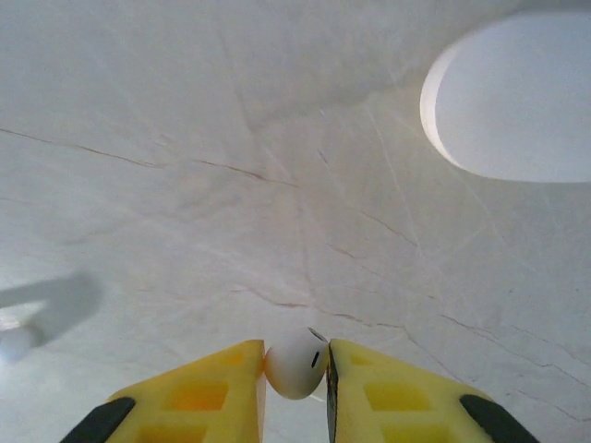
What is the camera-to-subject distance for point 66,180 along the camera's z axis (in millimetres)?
137

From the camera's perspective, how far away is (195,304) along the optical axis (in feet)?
0.496

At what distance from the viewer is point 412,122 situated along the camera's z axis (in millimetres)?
118

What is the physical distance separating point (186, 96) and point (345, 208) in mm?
67

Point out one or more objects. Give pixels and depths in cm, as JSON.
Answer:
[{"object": "pale rounded case", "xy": [517, 102], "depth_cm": 8.8}, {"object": "white earbud", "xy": [295, 363], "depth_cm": 8.2}]

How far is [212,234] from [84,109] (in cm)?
6.3

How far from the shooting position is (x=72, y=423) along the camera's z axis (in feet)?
0.608

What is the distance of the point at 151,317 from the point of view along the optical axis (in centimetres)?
15.6

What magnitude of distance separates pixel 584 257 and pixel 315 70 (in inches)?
4.54

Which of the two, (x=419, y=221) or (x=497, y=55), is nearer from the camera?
(x=497, y=55)

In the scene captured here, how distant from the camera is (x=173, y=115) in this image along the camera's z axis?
0.124 m

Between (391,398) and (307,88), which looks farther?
(307,88)

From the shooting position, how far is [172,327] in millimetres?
157

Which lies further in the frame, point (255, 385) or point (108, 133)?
point (108, 133)

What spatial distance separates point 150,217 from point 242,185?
3.9cm

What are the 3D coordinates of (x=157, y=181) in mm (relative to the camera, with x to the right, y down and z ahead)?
(-49, -15, 133)

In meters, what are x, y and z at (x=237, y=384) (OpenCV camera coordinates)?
(-0.010, 0.030, 0.068)

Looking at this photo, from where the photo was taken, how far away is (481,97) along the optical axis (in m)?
0.089
